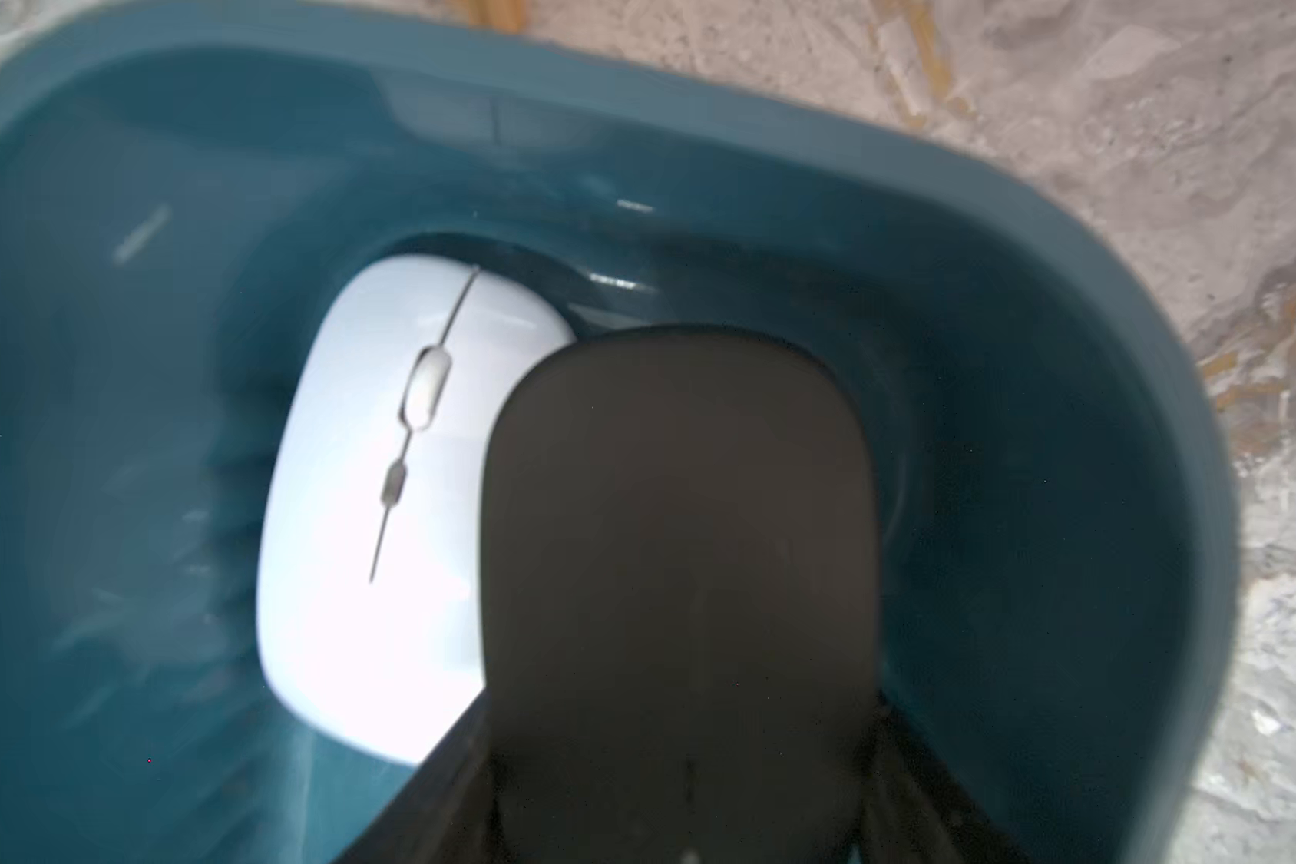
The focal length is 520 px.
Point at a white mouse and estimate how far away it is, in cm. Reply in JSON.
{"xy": [434, 335], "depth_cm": 9.8}
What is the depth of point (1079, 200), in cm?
11.2
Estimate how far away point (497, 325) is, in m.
0.100
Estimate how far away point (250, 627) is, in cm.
11.5
